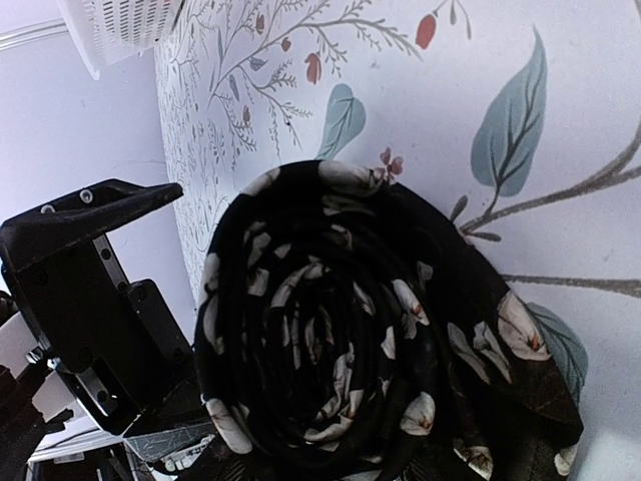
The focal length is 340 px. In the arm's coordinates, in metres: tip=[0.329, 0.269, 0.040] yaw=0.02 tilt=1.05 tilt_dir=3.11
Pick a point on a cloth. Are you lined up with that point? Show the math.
Cloth: pixel (368, 351)
Going straight down, the gripper lands at: (402, 375)
Gap right in the image ≈ 0.007 m (measured parallel to the ground, though from here the point appears left of the landing spot)
Gap up in the image ≈ 0.027 m
Image right, in the arm's axes = (cos(yaw), sin(yaw)) = (cos(0.02), sin(0.02)) = (1.000, 0.020)
Image up, in the arm's axes = (-sin(yaw), cos(yaw)) = (-0.020, 1.000)
Move = gap right × image right + gap up × image up = 0.007 × (1.000, 0.020) + 0.027 × (-0.020, 1.000) = (0.006, 0.027) m
Target = tip + move = (0.329, 0.269) + (0.006, 0.027) = (0.335, 0.296) m
Length of the move = √(0.006² + 0.027²) = 0.028 m
Lined up (within 0.02 m)? 0.028 ≥ 0.02, so no
